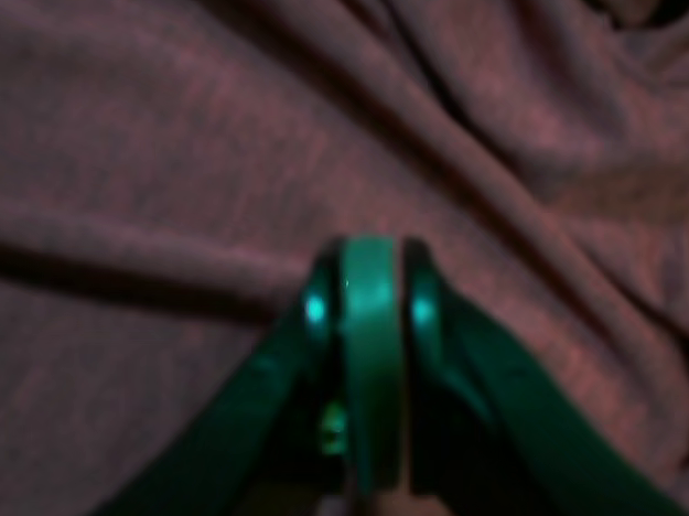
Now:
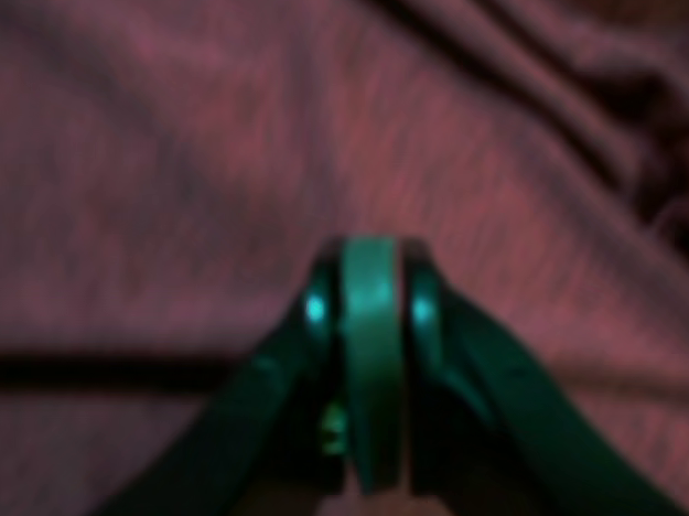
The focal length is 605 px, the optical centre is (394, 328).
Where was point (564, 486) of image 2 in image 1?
on the gripper
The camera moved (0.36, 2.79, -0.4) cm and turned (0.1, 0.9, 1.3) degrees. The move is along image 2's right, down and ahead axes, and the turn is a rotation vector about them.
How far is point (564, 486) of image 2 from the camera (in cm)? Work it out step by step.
Match in image 1: it moves with the camera, so can't triangulate
Estimated depth: about 6.2 cm
